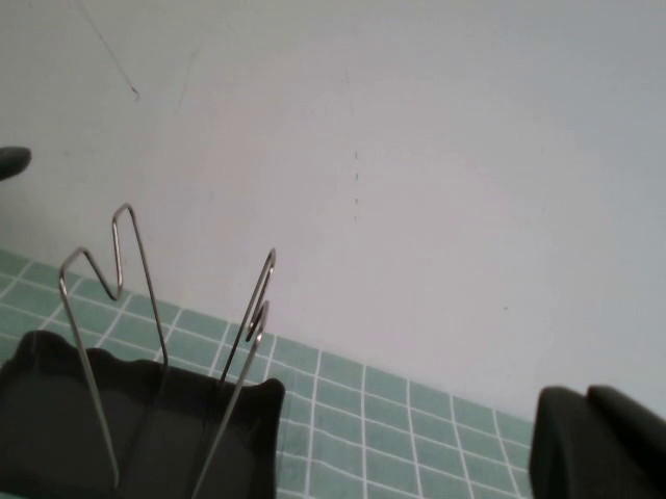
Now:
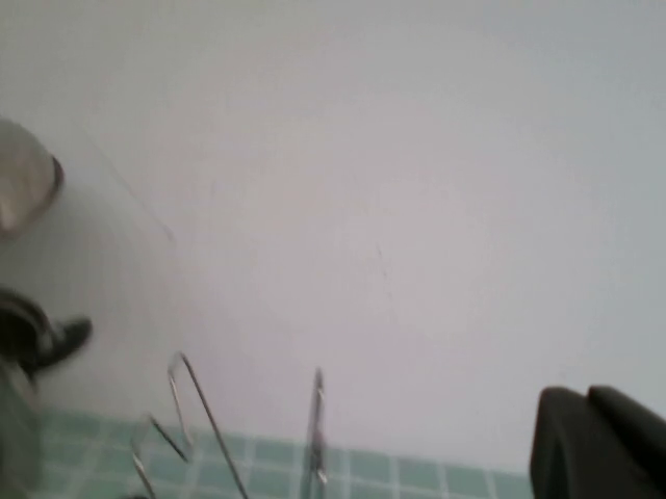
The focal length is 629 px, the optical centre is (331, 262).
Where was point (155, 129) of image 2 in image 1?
out of view
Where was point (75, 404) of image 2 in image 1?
[3, 235]
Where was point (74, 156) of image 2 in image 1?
out of view
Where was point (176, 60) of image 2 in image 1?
out of view
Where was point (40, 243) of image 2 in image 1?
out of view
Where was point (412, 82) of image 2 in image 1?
out of view
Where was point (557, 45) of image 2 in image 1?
out of view
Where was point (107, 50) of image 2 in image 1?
out of view
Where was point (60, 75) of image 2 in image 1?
out of view
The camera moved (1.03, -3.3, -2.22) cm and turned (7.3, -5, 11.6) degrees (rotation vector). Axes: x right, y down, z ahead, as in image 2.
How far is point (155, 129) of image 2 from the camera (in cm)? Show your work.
Same point in image 1: out of view, so can't triangulate
Estimated depth ~ 49.1 cm
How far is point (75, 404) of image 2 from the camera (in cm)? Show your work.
Same point in image 1: (3, 235)
Lens distortion: small
Corrected for the turn = (3, 235) rotated by (-7.3, 5, -11.6) degrees = (76, 373)
Shift in y = 373 - 404 = -31 px
Pixels from centre = 373 - 262 = 111 px
Depth = (focal length * move down - pixels from centre * move ahead) / shift = (629 * (-3.3) - 111 * (-2.22)) / (-31) = (-2075.7 - (-246.42)) / (-31) = -1829.28 / (-31) = 59.0 cm
